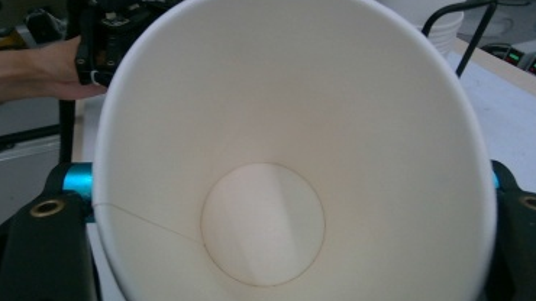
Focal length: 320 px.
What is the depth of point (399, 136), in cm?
8.4
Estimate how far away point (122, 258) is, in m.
0.062
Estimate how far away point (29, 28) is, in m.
2.414
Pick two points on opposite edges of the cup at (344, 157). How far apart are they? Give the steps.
Actual span: about 8.5 cm
Endpoints: (96, 157), (486, 157)
Apparent span = 486 - 96 = 390 px
